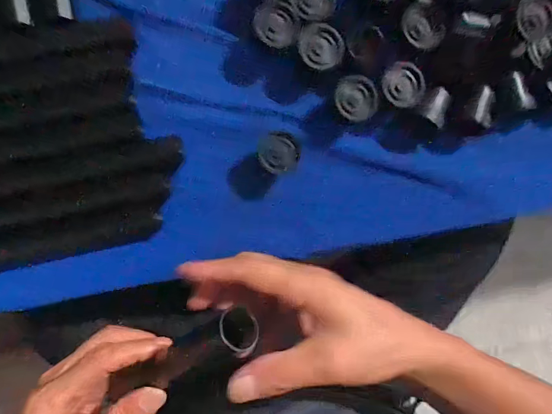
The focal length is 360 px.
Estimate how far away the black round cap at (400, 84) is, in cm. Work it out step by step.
Opposite edges: (403, 61), (403, 108)
Physical span ≈ 3.9 cm
Apparent span = 108 - 61 = 47 px
Depth = focal length * physical span / apparent span = 360 * 3.9 / 47 = 29.9 cm
